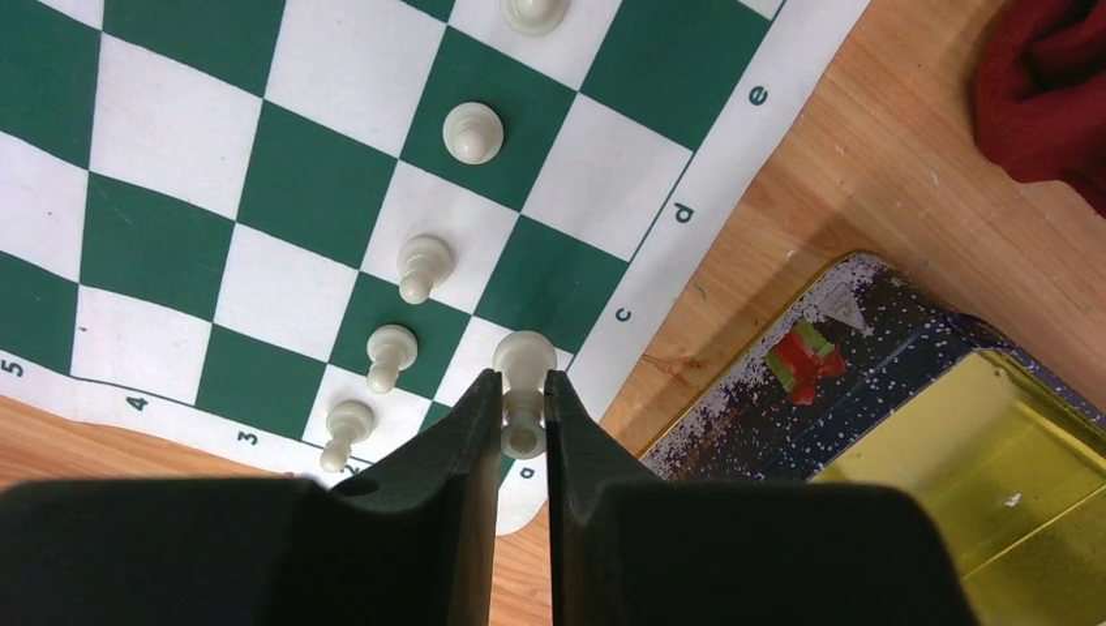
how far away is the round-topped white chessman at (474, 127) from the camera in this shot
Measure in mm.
144 mm

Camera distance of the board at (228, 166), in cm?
15 cm

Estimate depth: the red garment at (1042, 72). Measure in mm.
136 mm

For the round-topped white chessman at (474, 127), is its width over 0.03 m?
no

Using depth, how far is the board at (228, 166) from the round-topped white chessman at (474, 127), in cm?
7 cm

